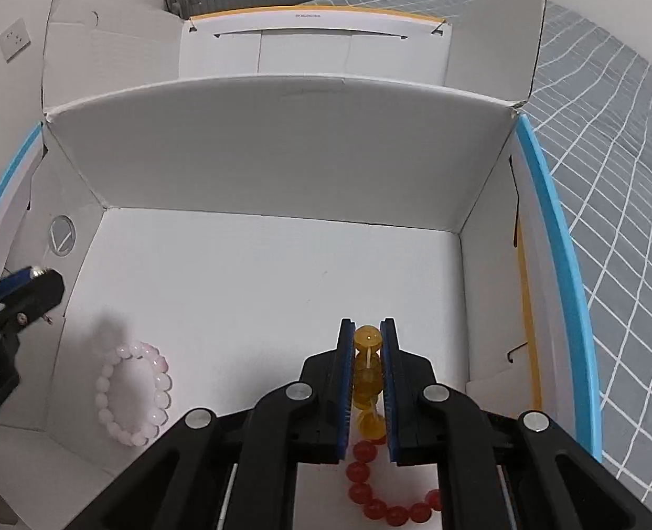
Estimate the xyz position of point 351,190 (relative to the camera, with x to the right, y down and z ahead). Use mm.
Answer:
(17, -49, 209)

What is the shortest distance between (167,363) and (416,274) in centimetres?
18.5

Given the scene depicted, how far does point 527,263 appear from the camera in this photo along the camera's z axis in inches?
4.73

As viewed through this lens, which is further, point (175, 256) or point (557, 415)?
point (175, 256)

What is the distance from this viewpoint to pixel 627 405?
0.483ft

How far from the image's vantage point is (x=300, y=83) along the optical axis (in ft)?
0.47

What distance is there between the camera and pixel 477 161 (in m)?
0.17

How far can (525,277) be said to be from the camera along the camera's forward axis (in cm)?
12.0

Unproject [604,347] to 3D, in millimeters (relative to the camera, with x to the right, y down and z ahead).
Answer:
(213, 69, 176)

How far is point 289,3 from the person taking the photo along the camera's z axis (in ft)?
1.99

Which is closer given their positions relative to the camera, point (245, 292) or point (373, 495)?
point (373, 495)

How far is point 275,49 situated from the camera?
1.052 feet

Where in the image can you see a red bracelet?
(388, 497)

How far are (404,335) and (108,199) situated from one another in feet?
0.92

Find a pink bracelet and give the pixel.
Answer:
[134,392]

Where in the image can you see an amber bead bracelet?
(366, 381)

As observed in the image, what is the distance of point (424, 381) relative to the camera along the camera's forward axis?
8.3 centimetres

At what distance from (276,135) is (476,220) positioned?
137 mm

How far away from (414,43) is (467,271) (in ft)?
0.91

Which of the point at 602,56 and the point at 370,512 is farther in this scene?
the point at 602,56
